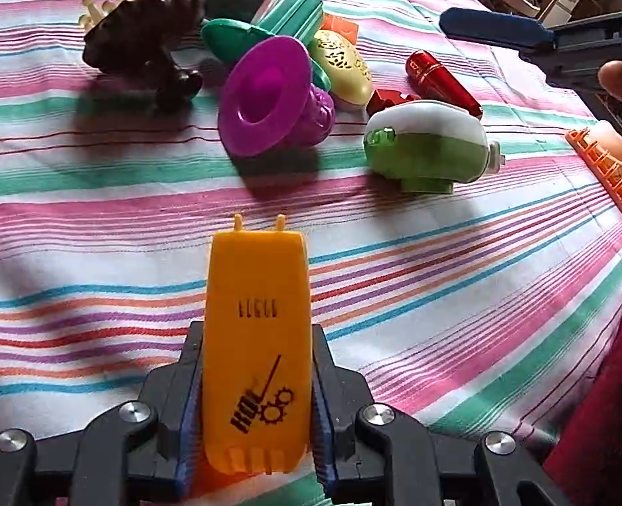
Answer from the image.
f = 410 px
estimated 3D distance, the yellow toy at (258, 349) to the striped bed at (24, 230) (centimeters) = 9.3
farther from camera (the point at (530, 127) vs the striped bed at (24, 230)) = point at (530, 127)
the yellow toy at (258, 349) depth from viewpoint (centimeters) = 9.2
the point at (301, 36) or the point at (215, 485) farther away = point at (301, 36)
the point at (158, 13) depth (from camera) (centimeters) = 14.1
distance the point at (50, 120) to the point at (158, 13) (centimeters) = 6.6
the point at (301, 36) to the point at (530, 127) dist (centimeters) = 26.9
